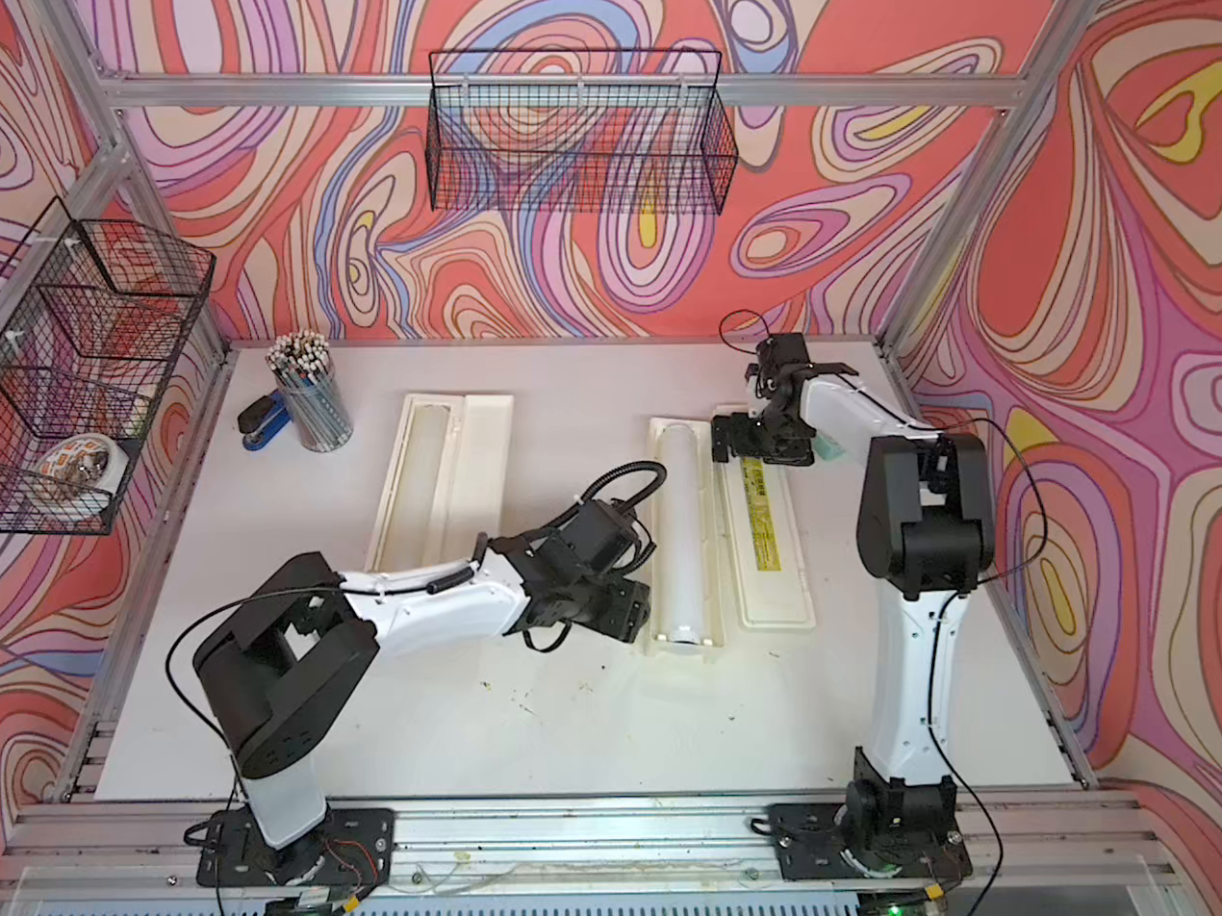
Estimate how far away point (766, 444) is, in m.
0.940
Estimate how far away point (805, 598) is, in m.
0.897
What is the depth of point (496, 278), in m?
1.172
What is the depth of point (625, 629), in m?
0.762
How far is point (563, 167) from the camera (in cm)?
102.8
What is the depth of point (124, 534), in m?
0.991
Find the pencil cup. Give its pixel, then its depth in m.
(300, 361), 0.950 m
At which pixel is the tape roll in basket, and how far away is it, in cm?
(93, 458), 74.4 cm
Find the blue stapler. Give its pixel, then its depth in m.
(261, 421), 1.071 m
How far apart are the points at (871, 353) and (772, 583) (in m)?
0.525
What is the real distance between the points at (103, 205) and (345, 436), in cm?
43.9
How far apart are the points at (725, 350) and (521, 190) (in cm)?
38.8
